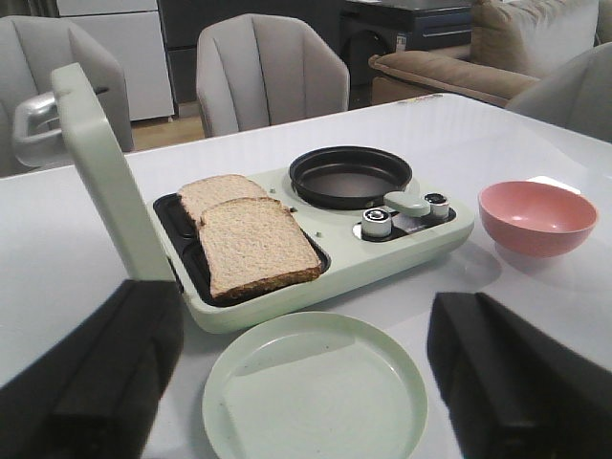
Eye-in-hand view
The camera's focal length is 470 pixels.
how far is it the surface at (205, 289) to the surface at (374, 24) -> 214.6 cm
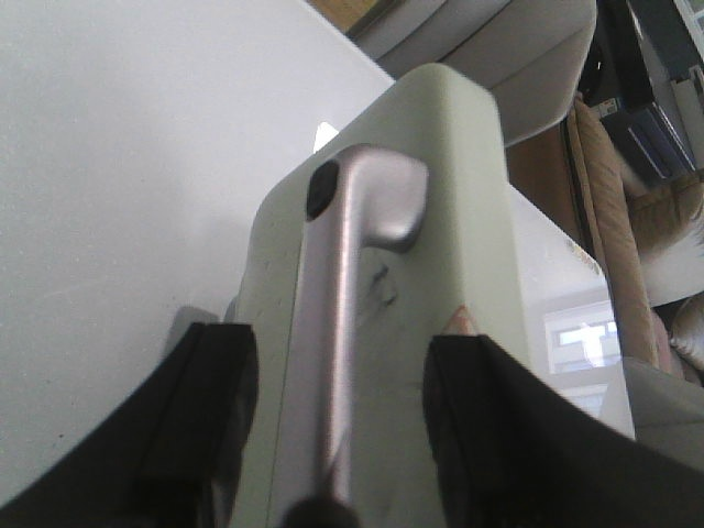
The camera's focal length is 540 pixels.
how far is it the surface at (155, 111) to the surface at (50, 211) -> 11.6 cm
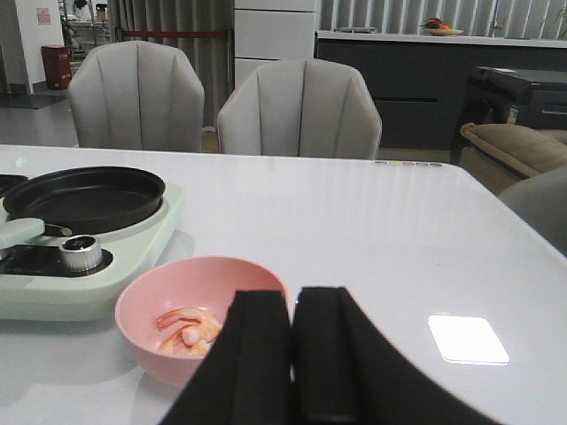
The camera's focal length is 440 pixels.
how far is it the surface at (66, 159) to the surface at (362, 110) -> 78.9 cm
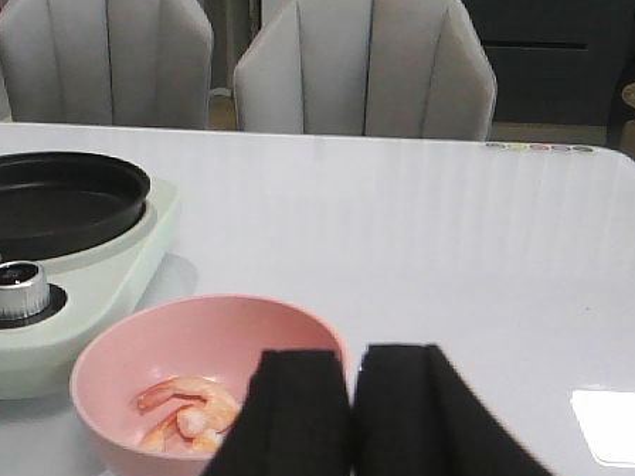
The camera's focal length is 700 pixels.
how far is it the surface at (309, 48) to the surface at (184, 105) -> 51.4 cm
